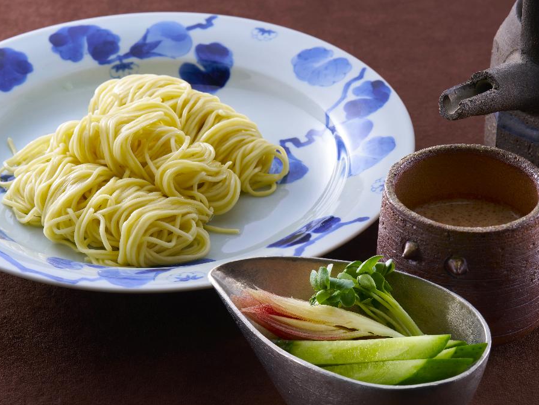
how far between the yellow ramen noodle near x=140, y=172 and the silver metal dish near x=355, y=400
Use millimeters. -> 252 mm
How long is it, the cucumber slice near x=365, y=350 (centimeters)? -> 7.1 cm
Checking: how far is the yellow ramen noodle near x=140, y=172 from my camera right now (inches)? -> 28.1 in
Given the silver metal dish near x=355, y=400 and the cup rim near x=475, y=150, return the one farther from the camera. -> the cup rim
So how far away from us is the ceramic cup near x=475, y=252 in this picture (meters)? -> 0.576 m
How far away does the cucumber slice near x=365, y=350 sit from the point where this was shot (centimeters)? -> 53.1 cm
